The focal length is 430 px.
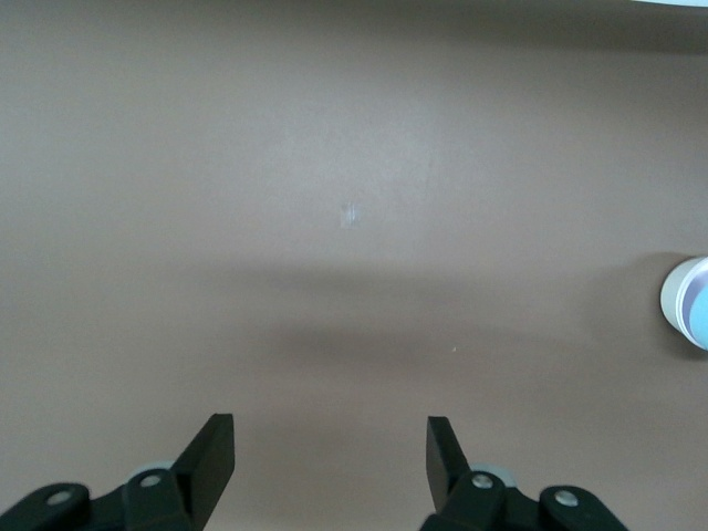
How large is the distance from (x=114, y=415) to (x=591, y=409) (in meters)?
0.647

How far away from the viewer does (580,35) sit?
0.499 meters

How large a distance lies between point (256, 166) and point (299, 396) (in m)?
0.304

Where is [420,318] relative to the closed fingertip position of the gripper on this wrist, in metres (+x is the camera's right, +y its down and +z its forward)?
(0.093, 0.000, 0.393)

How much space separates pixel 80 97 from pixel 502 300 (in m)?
0.581

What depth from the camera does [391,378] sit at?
570 mm

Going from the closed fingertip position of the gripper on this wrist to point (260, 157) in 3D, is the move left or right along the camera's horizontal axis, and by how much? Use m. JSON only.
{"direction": "left", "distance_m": 0.109}

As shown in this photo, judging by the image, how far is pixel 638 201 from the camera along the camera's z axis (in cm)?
53.1

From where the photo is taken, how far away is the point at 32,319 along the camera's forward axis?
55.9cm

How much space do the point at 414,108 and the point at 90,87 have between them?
0.391m

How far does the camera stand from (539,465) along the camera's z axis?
23.19 inches

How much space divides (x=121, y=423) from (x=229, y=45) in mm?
507

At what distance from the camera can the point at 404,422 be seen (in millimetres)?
578

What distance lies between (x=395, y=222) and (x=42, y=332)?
48.6 cm

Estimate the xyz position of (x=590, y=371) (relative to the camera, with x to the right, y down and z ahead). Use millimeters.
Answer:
(311, 135, 569)

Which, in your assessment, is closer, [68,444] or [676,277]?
[676,277]

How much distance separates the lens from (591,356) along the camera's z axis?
0.566 meters

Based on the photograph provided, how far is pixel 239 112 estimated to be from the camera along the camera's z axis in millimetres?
516

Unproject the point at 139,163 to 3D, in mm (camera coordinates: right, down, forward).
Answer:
(-269, -132, 527)

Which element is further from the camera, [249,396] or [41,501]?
[249,396]

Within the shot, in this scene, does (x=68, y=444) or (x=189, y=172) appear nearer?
(x=189, y=172)

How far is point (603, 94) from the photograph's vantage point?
1.678 ft

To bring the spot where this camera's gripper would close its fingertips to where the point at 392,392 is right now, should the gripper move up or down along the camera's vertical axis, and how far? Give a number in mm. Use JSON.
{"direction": "down", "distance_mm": 101}

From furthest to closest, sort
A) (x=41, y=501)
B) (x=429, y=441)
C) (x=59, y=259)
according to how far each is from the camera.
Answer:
1. (x=59, y=259)
2. (x=429, y=441)
3. (x=41, y=501)

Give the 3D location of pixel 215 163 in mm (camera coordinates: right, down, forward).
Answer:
(-175, -132, 527)

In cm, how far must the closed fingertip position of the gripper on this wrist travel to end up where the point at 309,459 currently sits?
46.8

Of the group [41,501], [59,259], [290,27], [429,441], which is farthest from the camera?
[59,259]
